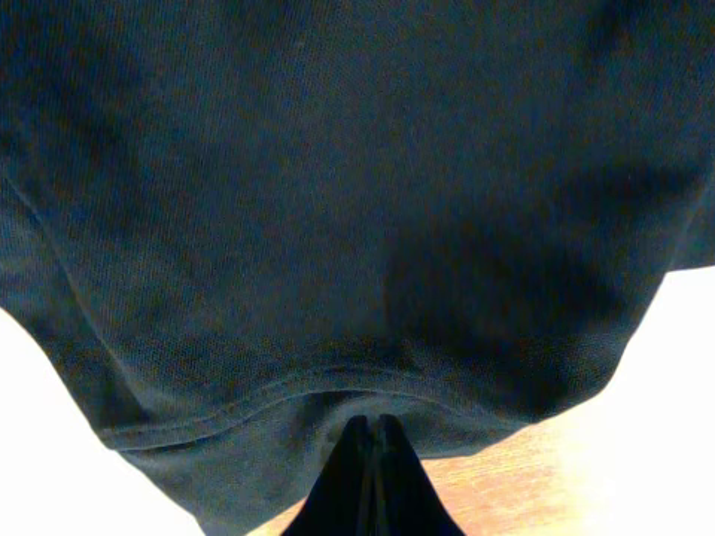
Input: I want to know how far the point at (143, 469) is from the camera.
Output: 16.5 cm
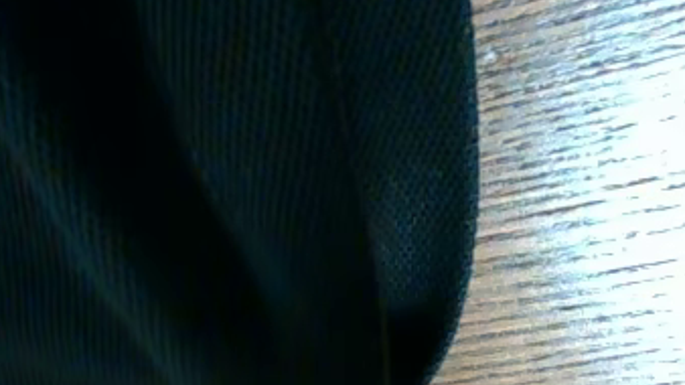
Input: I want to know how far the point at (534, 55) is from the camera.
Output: 6.7 cm
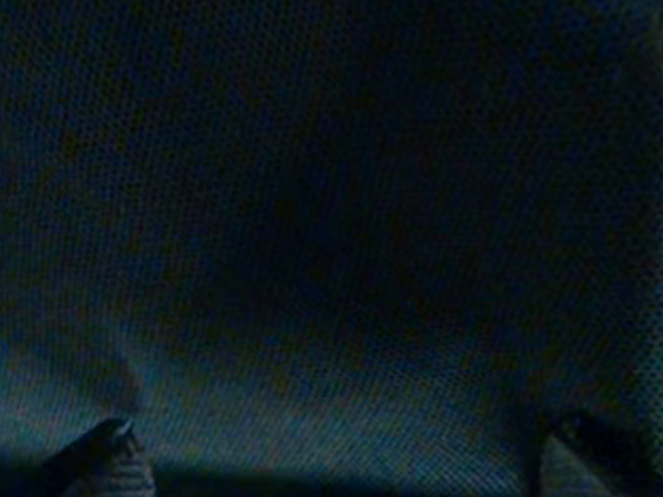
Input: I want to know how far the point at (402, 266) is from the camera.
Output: 9.0 cm
